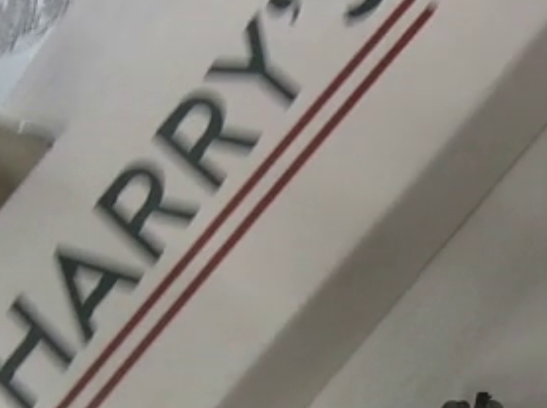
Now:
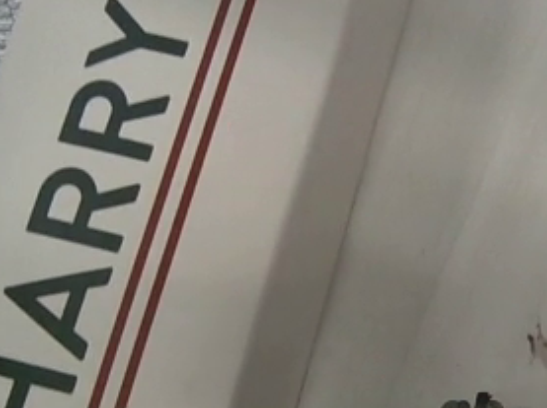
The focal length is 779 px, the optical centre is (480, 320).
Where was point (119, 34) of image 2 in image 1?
moved
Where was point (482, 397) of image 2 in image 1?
on the gripper
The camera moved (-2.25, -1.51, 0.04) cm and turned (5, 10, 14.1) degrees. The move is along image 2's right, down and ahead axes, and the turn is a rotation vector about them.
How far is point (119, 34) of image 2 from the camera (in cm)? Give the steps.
In image 1: it moved, so can't triangulate
Estimated depth ≈ 12.9 cm
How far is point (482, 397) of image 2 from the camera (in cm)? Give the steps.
In image 1: it moves with the camera, so can't triangulate
Estimated depth ≈ 15.0 cm
